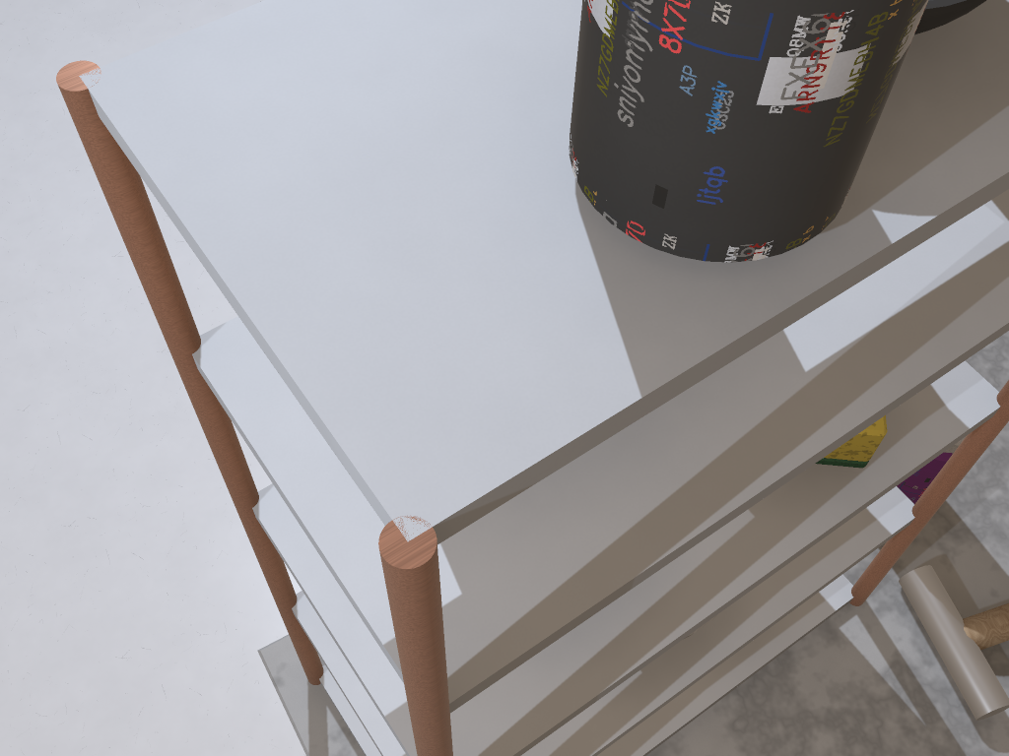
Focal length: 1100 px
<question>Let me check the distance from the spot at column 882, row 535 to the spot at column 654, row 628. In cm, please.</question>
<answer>about 24.8cm</answer>
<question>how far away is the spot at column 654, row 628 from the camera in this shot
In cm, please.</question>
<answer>about 52.1cm</answer>
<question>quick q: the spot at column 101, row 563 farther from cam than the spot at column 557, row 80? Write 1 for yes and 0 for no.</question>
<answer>1</answer>
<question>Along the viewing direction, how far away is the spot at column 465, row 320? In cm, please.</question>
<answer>about 27.7cm</answer>
